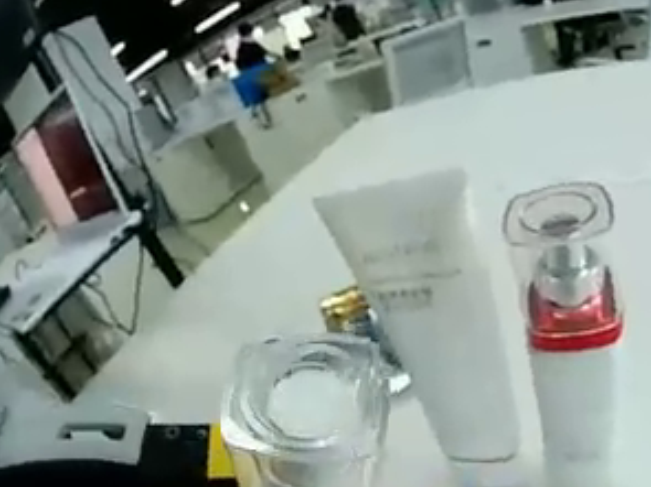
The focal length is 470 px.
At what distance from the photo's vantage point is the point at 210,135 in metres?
3.91

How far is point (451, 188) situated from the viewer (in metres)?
0.15

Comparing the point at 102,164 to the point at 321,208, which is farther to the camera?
the point at 102,164

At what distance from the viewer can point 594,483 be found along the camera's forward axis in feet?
0.59

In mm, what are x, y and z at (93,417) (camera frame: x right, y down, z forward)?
(-78, 57, 135)

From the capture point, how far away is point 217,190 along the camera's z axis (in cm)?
400.8

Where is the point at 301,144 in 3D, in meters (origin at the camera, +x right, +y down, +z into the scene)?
(-0.154, -0.644, 2.976)

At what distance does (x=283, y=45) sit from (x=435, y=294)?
18.224ft

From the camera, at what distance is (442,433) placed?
0.707 feet

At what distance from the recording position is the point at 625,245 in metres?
0.35

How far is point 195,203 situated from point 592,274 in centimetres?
399.3

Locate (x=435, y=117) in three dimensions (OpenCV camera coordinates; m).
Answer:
(0.231, -0.269, 0.946)

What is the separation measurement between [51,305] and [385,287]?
55.9cm

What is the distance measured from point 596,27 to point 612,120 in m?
2.98

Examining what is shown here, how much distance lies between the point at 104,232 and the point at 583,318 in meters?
0.73

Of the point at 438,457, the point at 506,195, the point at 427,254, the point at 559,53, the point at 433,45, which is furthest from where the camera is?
the point at 559,53

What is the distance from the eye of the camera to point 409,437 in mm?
289

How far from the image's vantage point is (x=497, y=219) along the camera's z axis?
48.6 centimetres

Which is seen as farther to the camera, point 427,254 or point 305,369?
point 427,254

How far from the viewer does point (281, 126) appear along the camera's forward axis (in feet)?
9.76

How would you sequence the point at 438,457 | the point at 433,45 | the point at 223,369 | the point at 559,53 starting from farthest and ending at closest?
the point at 559,53, the point at 433,45, the point at 223,369, the point at 438,457

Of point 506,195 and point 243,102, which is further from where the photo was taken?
point 243,102

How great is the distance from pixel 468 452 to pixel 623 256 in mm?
243
